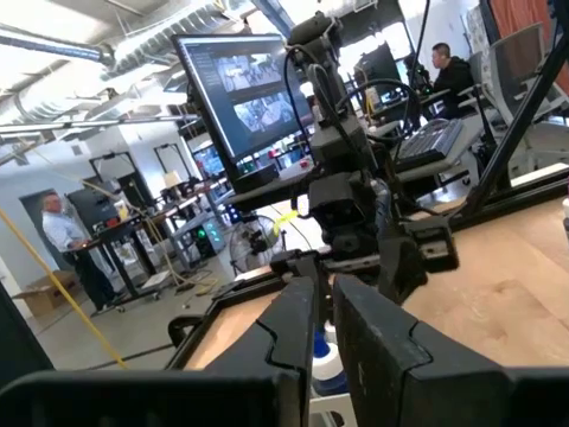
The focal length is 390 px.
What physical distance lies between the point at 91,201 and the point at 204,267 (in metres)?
1.436

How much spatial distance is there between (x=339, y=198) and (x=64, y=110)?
5.107 meters

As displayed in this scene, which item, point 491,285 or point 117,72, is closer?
point 491,285

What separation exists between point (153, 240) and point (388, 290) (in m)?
4.465

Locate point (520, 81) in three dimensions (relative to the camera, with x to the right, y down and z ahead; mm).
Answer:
(1733, -969, 2805)

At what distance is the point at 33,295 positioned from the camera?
472.4 cm

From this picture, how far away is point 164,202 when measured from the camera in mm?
4771

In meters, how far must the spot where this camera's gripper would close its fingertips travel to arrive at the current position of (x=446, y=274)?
0.472

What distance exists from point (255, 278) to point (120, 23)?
150.05 inches

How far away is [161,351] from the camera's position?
2.746m

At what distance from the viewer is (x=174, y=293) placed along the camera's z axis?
3.907 metres

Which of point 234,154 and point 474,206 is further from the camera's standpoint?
point 234,154

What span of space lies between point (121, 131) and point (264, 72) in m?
4.127

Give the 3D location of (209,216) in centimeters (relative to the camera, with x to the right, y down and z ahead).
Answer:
(-91.3, 3.7, 466.3)

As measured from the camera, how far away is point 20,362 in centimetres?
199.0

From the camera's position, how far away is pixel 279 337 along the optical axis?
0.068m

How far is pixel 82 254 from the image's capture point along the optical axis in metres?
4.244

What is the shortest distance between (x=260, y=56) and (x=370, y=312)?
4.914 feet

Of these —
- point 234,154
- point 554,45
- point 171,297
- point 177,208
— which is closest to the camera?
point 554,45

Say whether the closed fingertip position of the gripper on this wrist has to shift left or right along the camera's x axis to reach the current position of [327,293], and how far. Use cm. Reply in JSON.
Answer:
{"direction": "right", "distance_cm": 3.3}

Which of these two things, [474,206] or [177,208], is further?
[177,208]

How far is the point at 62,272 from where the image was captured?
4.763 m

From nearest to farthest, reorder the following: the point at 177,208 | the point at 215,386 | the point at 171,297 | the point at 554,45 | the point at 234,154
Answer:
the point at 215,386, the point at 554,45, the point at 234,154, the point at 171,297, the point at 177,208

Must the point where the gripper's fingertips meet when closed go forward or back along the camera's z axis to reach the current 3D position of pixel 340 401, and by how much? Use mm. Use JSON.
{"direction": "forward", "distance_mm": 161}

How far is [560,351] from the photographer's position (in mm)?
324

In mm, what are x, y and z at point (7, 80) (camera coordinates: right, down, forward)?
(-2858, -1376, 3936)

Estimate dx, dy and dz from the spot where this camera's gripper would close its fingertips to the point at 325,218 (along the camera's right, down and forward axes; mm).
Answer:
(30, -15, 268)
